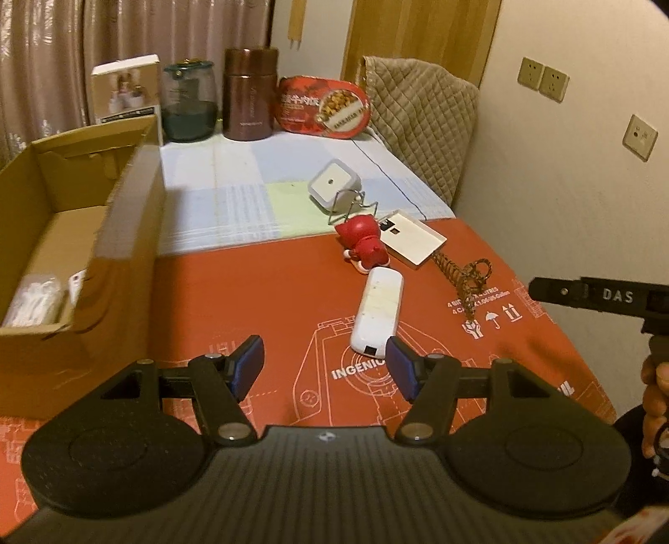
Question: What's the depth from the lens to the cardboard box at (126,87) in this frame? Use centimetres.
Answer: About 40.8 cm.

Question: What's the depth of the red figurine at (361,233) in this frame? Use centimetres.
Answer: About 35.3 cm.

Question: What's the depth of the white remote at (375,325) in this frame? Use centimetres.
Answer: About 28.0 cm.

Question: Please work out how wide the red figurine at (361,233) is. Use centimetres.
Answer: About 4.4 cm.

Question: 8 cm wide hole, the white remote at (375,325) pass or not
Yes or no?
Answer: Yes.

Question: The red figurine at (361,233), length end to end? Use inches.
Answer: About 2.5 in.

